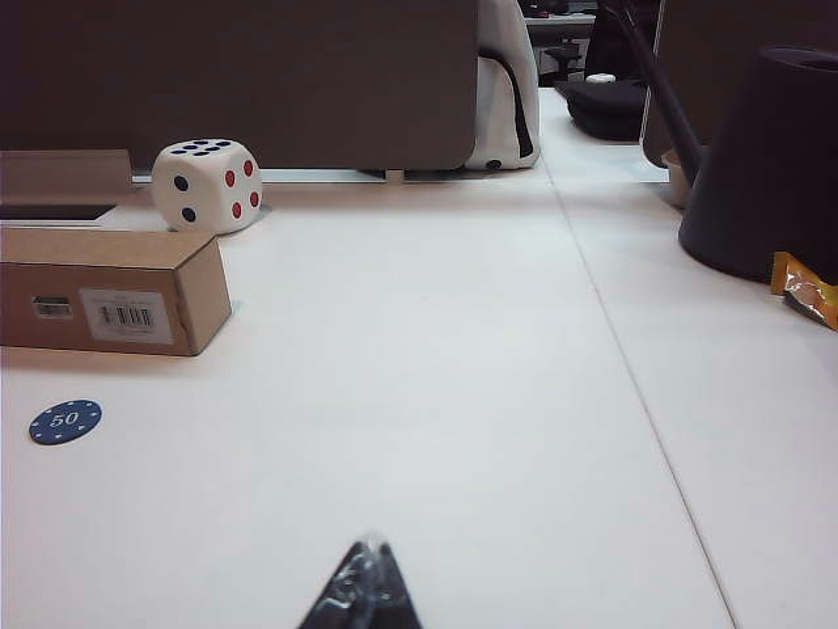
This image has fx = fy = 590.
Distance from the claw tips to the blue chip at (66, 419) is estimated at 335 mm.
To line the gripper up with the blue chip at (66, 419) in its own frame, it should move 211 mm left and 160 mm down.
